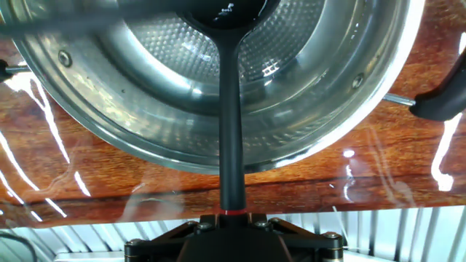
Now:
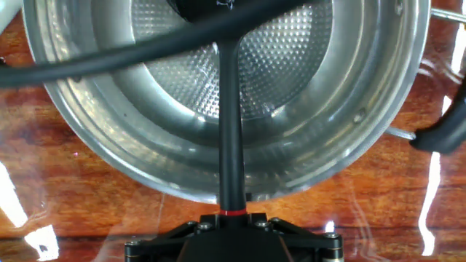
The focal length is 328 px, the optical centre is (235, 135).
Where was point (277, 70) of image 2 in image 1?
[273, 31]
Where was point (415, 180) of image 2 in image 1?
[423, 131]
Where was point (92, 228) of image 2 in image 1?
[114, 189]
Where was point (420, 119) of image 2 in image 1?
[428, 70]
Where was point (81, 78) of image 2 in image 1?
[73, 63]
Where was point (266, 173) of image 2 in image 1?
[267, 142]
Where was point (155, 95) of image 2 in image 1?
[150, 67]
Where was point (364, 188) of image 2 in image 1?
[371, 141]
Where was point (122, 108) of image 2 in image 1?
[119, 86]
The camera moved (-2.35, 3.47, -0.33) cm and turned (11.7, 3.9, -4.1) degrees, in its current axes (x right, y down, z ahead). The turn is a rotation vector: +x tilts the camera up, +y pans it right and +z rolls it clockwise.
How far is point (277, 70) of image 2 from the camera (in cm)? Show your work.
In image 1: (273, 31)
Lens distortion: small
With the camera's turn undone = (273, 31) rotated by (-11.7, -3.9, 4.1) degrees = (254, 104)
Disparity in y = 104 - 70 = 34 px
Pixels from centre = 104 - 135 = -31 px
Depth = (focal length * move down - pixels from centre * move ahead) / disparity = (328 * 3.47 - (-31) * (-0.33)) / 34 = (1138.16 - 10.23) / 34 = 1127.93 / 34 = 33.2 cm
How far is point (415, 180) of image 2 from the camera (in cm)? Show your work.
In image 1: (423, 131)
Lens distortion: small
With the camera's turn undone = (423, 131) rotated by (-11.7, -3.9, 4.1) degrees = (396, 210)
Disparity in y = 210 - 180 = 30 px
Pixels from centre = 210 - 135 = 75 px
Depth = (focal length * move down - pixels from centre * move ahead) / disparity = (328 * 3.47 - 75 * (-0.33)) / 30 = (1138.16 - (-24.75)) / 30 = 1162.91 / 30 = 38.8 cm
